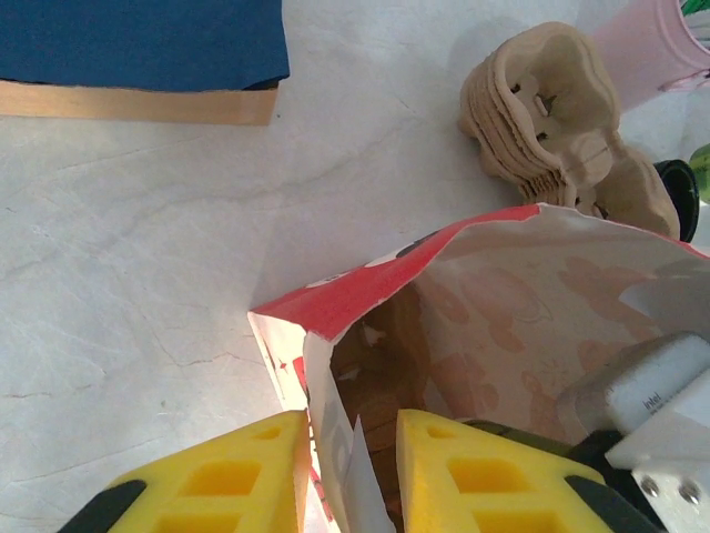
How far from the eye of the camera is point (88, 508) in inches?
2.24

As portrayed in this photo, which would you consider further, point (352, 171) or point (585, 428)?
point (352, 171)

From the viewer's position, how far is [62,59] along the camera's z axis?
0.268 m

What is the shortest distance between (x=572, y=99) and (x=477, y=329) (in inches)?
8.68

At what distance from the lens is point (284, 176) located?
0.349 metres

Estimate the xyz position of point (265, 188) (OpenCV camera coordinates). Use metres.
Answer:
(-0.065, -0.063, 0.344)

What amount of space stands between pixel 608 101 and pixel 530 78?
0.210 ft

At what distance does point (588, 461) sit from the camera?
0.108 meters

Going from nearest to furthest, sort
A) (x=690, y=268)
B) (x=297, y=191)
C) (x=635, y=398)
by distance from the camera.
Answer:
(x=635, y=398)
(x=690, y=268)
(x=297, y=191)

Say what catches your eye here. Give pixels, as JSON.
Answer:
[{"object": "red paper bag", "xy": [372, 283]}]

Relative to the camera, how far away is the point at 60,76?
26.1 cm

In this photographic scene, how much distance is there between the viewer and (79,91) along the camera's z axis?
0.876 feet

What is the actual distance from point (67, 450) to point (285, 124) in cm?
28.1

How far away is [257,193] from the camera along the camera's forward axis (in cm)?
34.1

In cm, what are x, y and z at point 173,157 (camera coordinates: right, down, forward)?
(-13.1, -8.3, 32.5)

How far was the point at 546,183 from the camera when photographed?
13.29 inches

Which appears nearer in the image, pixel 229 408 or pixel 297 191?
pixel 229 408

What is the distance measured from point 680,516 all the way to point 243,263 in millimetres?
290
